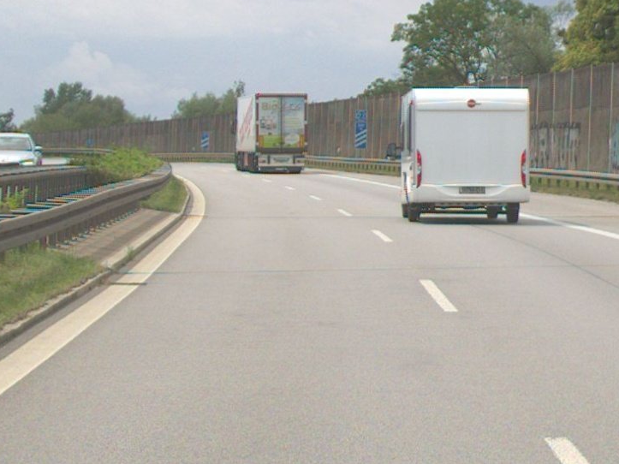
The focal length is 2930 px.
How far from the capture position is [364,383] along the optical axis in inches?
749

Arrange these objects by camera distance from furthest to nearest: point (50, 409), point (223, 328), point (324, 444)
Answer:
1. point (223, 328)
2. point (50, 409)
3. point (324, 444)

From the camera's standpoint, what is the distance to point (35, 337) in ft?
76.1

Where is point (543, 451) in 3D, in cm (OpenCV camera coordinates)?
(120, 112, 1505)

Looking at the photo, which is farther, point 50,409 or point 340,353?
point 340,353

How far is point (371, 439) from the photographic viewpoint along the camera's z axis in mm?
15506

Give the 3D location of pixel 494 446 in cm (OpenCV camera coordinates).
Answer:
(97, 111, 1532)

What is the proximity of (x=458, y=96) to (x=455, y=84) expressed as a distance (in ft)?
0.93

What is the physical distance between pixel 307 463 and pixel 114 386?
14.6 feet

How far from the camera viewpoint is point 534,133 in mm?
55800

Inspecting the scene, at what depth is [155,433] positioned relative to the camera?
15798 mm

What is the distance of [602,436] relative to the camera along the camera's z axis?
16.0 metres

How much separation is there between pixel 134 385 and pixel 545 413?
2.89 m

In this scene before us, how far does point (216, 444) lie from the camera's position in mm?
15231

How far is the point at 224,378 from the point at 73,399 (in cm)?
192

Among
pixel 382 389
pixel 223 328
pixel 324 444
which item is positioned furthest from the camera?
pixel 223 328

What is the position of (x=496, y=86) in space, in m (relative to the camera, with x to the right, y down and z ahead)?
(3.57, -2.75, 55.89)

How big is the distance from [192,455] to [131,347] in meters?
7.71

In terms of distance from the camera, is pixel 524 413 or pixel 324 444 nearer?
pixel 324 444

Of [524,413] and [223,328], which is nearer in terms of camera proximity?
[524,413]

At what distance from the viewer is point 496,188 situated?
5594 centimetres

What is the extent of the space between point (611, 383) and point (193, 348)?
4300 mm

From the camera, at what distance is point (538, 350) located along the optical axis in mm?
22459
